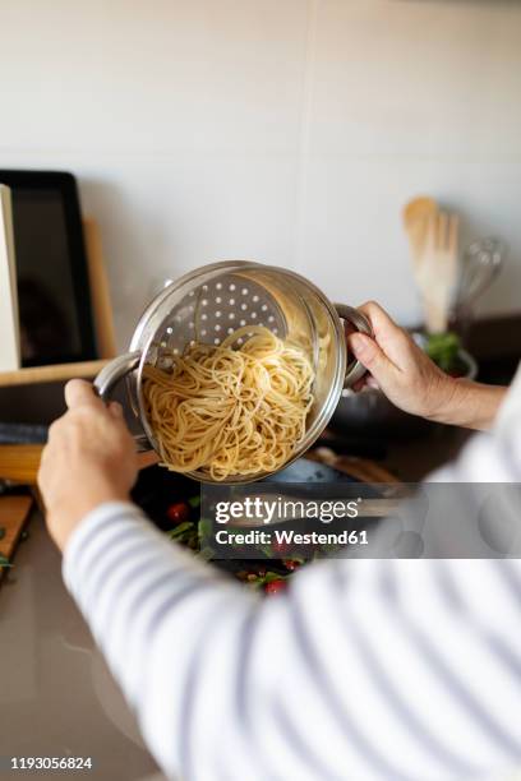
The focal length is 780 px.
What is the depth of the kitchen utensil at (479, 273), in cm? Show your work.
Endpoints: (479, 240), (466, 318)
Real span ≈ 14.3 cm
Span in the image = √((479 − 466)² + (318 − 240)²) = 79 px
Distance from the camera = focal length × real span / span in the image = 780 × 14.3 / 79 = 141.2 cm
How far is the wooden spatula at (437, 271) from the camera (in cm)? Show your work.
Endpoints: (438, 210), (438, 333)
Real span ≈ 21.0 cm
Span in the image = 333 − 210 = 123 px
Distance from the camera = focal length × real span / span in the image = 780 × 21.0 / 123 = 133.2 cm
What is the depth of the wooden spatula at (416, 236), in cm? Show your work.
Endpoints: (437, 202), (413, 268)
Real span ≈ 11.6 cm
Span in the image = √((437 − 413)² + (268 − 202)²) = 70 px
Distance from the camera = focal length × real span / span in the image = 780 × 11.6 / 70 = 129.3 cm
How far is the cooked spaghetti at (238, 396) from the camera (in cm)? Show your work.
Endpoints: (144, 400), (313, 400)
Real span ≈ 17.2 cm
Span in the image = 313 − 144 = 169 px
Distance from the camera = focal length × real span / span in the image = 780 × 17.2 / 169 = 79.4 cm
